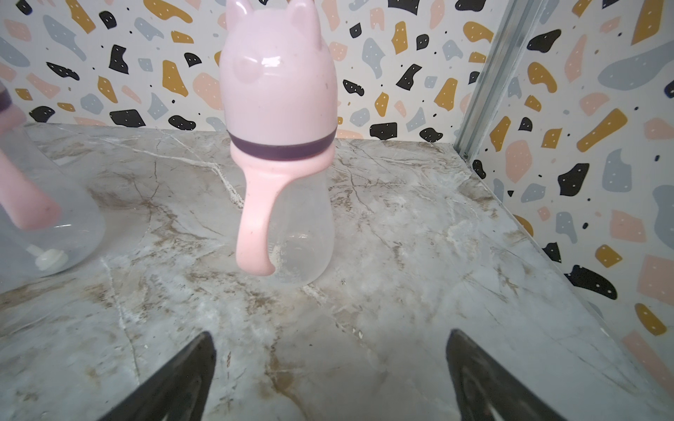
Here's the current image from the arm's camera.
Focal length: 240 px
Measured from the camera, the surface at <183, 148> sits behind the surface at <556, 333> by 19 centimeters.
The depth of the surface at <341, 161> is 39 centimeters.
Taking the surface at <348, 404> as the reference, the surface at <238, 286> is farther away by 6 centimeters.
